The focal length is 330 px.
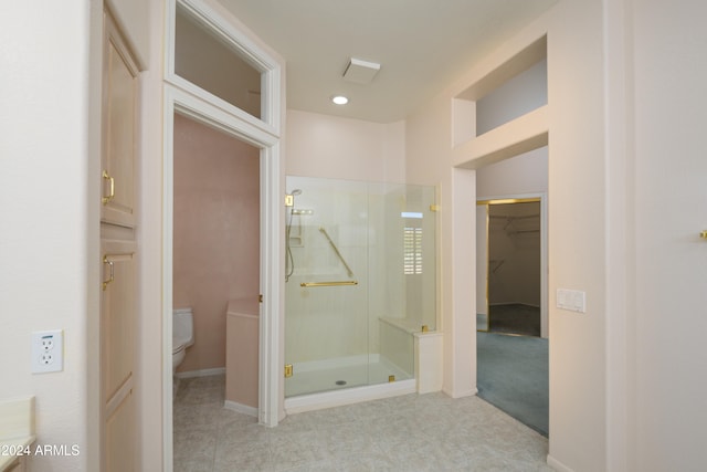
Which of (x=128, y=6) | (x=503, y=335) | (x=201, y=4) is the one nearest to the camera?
(x=128, y=6)

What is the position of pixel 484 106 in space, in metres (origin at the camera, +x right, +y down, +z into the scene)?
(2.08, -2.06, 5.20)

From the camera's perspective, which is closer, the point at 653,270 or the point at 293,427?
the point at 653,270

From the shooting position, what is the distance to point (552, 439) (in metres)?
1.97

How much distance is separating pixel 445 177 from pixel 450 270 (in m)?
0.86

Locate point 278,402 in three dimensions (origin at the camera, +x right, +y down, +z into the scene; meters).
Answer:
(-0.56, 1.26, 2.47)

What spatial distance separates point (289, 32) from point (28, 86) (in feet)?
5.63

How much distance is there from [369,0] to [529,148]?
4.77 ft

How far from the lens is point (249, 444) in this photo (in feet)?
7.13

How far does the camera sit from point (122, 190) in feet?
4.54

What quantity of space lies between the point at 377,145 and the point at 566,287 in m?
2.60

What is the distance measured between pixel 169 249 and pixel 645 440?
2.56 meters

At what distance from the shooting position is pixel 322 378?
9.29 ft

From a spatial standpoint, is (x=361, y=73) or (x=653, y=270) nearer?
(x=653, y=270)

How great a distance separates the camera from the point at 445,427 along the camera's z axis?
2398mm

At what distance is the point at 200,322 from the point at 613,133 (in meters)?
3.62

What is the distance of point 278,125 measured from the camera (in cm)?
248

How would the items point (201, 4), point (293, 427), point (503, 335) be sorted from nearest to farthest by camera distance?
point (201, 4) → point (293, 427) → point (503, 335)

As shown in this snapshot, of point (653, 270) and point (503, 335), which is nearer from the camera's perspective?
point (653, 270)

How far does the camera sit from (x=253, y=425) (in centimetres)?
242

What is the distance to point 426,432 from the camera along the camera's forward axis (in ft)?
7.64

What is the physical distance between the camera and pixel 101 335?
118cm

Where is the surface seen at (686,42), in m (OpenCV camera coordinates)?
(1.49, -0.86, 1.46)
